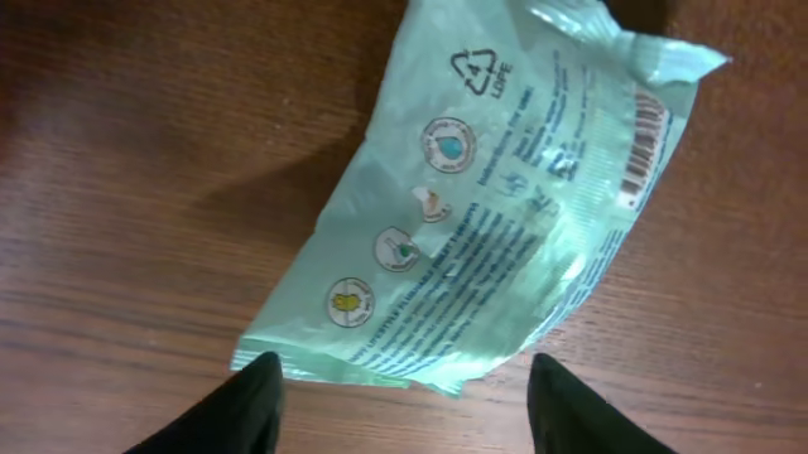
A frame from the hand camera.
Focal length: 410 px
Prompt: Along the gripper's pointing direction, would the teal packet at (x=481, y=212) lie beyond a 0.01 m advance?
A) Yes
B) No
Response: A

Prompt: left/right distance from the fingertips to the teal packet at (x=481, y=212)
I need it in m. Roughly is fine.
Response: 0.02 m right.

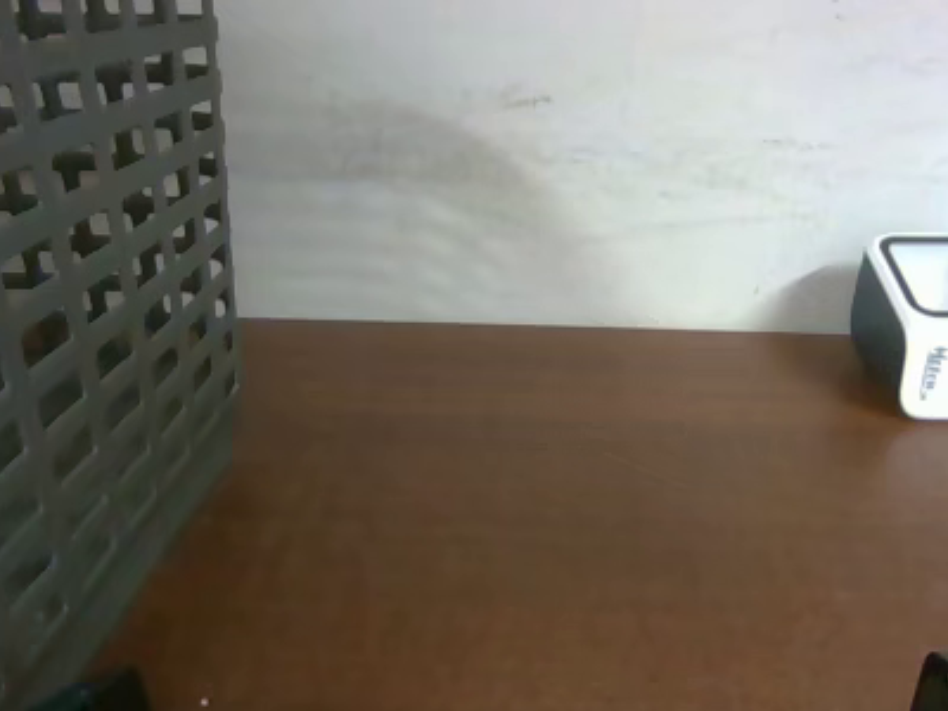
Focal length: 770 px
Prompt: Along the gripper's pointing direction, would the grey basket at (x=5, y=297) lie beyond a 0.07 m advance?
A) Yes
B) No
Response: A

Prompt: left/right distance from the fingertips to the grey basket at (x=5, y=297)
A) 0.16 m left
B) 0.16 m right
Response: A

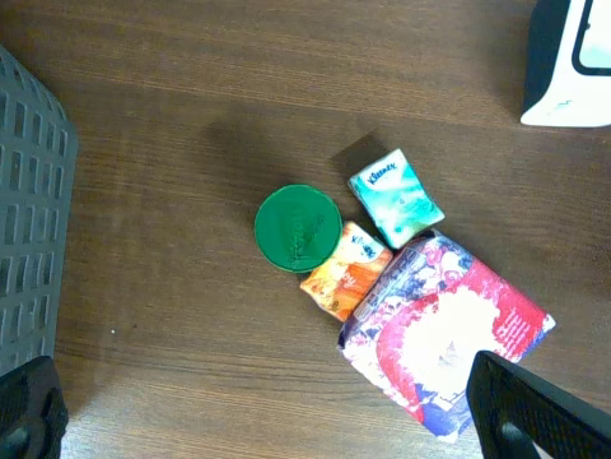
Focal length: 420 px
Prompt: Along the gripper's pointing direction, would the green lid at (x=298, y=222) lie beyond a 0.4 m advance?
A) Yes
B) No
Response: B

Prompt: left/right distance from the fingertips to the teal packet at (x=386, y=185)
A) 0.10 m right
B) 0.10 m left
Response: A

